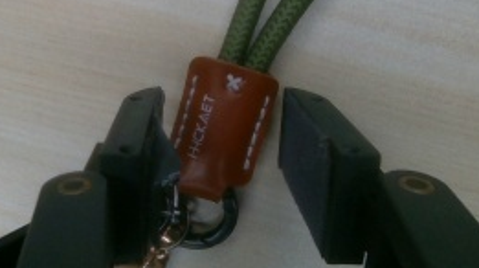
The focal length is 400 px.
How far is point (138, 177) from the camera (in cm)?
7.2
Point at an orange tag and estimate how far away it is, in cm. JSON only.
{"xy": [228, 96], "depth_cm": 10.0}
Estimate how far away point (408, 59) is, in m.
0.116
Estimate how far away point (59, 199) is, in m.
0.065
